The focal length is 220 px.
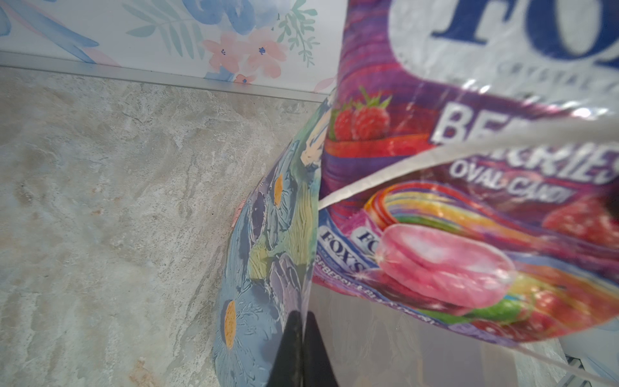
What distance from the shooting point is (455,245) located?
0.240 feet

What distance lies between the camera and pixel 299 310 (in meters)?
0.09

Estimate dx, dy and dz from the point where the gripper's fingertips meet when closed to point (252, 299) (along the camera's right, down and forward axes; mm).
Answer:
(-30, 6, 37)

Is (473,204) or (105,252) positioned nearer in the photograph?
(473,204)

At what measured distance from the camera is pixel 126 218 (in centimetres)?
28.9

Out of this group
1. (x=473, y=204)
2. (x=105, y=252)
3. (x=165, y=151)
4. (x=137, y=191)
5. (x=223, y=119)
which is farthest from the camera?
(x=223, y=119)

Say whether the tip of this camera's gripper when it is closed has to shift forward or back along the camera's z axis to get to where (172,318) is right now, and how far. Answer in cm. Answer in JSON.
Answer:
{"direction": "forward", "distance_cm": 18.3}

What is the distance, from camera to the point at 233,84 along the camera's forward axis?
1.397 ft

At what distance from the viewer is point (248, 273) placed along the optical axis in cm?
13.8

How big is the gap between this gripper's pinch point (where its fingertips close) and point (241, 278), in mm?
70

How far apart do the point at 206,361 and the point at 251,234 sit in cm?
23.6

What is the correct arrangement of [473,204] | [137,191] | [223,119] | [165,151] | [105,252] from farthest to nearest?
[223,119], [165,151], [137,191], [105,252], [473,204]

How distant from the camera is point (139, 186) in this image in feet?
1.00

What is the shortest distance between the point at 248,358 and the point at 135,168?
0.993 feet

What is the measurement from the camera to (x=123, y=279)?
0.27m

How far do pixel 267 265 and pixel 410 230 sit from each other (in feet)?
0.24

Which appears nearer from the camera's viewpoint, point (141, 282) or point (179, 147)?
point (141, 282)

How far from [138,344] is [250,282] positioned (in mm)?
232

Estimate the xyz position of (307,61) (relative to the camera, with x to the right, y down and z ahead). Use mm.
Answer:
(5, -259, 436)

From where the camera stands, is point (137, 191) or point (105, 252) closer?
point (105, 252)

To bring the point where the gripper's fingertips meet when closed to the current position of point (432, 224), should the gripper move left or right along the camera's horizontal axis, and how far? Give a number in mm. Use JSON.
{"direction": "right", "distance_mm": 44}

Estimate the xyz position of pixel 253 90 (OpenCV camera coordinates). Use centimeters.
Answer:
(-10.4, -20.5, 43.8)

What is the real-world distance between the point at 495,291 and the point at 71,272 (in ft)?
1.27

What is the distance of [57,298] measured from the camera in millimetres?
243

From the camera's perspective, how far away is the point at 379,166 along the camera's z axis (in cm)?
6.9

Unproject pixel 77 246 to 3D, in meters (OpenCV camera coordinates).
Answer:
(-0.275, 0.054, 0.262)

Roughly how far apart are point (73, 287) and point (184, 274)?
11.4 centimetres
